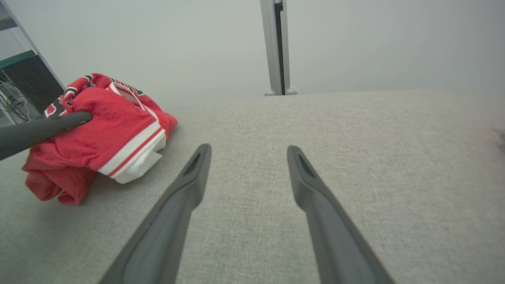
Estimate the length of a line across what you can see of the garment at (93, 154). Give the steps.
Actual size ~ 15.0 cm
Endpoints: (70, 204), (126, 84)
Size in the image = sqrt((126 - 70)**2 + (204 - 84)**2) = 132 px
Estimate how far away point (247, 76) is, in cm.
62.6
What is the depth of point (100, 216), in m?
0.191
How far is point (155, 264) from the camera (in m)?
0.053
